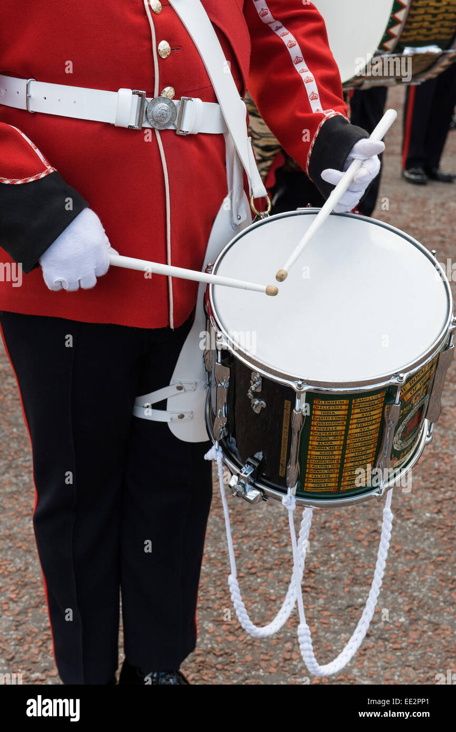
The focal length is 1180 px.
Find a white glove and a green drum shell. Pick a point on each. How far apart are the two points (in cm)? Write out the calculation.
White glove: at (78, 255), depth ≈ 167.0 cm
Green drum shell: at (323, 433), depth ≈ 176.9 cm
Offset across the image ≈ 44.0 cm
Depth offset = 176.9 - 167.0 = 9.9 cm
Straight-line distance = sqrt(offset across the image^2 + depth offset^2) = sqrt(44.0^2 + 9.9^2) = 45.1 cm
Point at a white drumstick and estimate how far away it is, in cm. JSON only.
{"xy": [336, 195], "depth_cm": 184.5}
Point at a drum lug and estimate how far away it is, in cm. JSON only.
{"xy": [221, 399], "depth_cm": 184.2}
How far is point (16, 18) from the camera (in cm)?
164.7
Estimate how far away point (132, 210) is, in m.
1.762
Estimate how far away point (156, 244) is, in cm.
178.8
